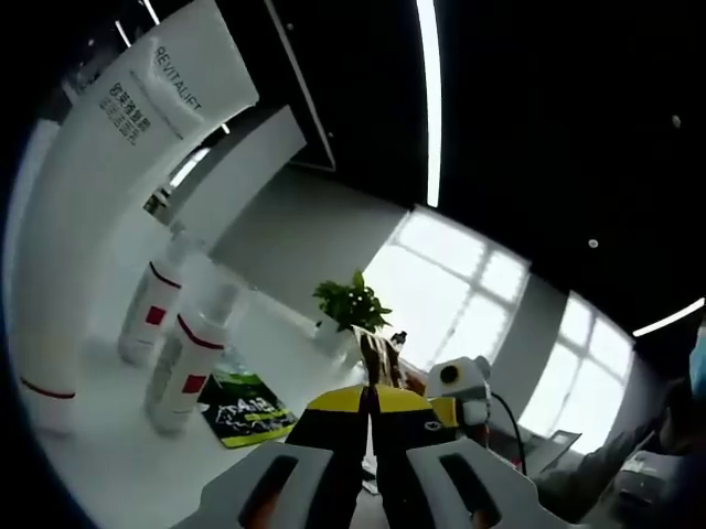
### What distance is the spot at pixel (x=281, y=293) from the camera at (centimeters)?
270.9 cm

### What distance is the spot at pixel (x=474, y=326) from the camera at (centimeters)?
224.6 cm

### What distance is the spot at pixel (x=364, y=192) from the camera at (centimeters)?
311.9 cm

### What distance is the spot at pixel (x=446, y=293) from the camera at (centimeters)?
243.6 cm

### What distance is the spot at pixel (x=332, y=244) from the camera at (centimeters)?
286.3 cm

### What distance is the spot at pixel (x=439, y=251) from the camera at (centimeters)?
263.3 cm

